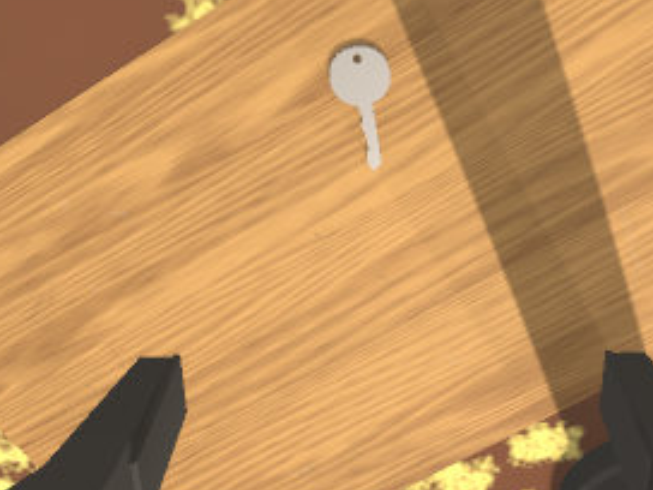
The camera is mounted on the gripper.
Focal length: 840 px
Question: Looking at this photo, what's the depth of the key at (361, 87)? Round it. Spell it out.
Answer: thirty-six centimetres

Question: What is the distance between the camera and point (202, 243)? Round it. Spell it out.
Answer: forty centimetres

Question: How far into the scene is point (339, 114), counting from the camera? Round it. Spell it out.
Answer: thirty-seven centimetres

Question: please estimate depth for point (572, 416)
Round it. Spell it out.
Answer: forty-four centimetres

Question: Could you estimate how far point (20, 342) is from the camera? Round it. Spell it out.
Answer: forty-three centimetres

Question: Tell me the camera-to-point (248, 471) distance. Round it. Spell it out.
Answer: forty-six centimetres

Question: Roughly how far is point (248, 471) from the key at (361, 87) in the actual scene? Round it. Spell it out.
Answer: twenty-two centimetres

